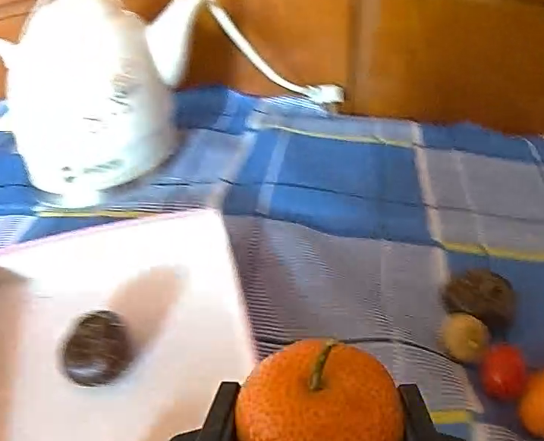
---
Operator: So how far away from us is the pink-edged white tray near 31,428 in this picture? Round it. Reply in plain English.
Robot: The pink-edged white tray near 31,428 is at a depth of 22 cm.
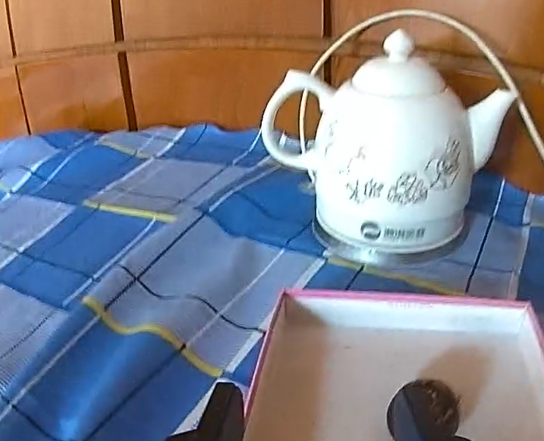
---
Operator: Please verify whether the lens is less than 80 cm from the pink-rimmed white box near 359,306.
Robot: yep
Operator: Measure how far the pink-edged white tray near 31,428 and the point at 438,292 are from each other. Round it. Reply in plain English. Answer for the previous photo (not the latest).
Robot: The real-world distance between the pink-edged white tray near 31,428 and the point at 438,292 is approximately 27 cm.
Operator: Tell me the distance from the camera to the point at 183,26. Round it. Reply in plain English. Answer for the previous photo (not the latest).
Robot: The camera sees the point at 183,26 at a depth of 38 cm.
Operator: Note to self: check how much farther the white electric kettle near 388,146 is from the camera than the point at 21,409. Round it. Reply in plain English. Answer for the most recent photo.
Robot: The white electric kettle near 388,146 is farther from the camera than the point at 21,409 by 10 cm.
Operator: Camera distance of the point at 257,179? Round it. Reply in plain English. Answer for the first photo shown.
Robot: In camera coordinates, the point at 257,179 has a depth of 39 cm.
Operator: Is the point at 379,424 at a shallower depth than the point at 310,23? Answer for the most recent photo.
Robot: yep
